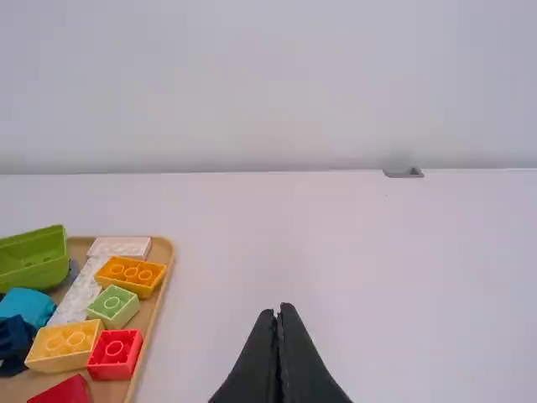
**Would pushing the red block @ [114, 356] toward the gripper mean moving it rightward in the camera's view?**
yes

**Suppose a camera move to centre the yellow block @ [62, 348] is too large. Which side of centre will the yellow block @ [62, 348] end up on, left or right?**
right

